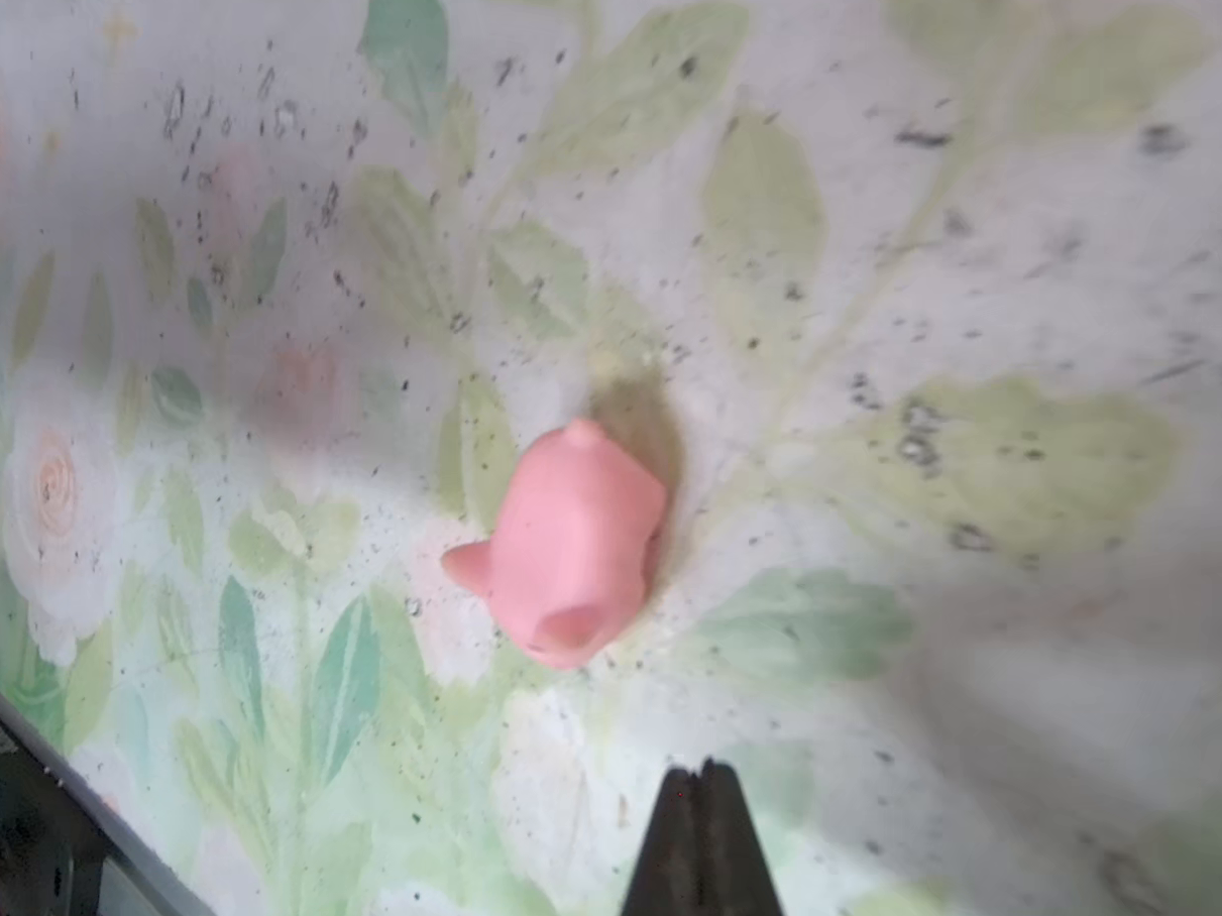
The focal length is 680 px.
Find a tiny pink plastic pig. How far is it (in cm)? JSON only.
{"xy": [558, 573], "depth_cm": 12.5}
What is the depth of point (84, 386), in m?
0.27
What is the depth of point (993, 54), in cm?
11.2
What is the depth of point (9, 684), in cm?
30.8
